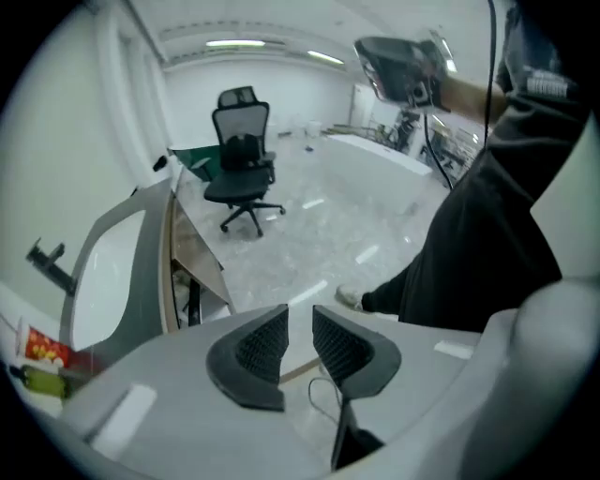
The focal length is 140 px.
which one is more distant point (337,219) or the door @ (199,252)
Point (337,219) is farther.
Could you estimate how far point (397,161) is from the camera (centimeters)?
It's roughly 133.8cm from the lens.
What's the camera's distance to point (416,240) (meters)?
1.341m or so.
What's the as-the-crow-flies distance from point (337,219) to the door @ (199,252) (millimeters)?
1258mm
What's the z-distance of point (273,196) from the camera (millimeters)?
Depth: 1672mm.
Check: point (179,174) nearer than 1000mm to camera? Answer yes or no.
no
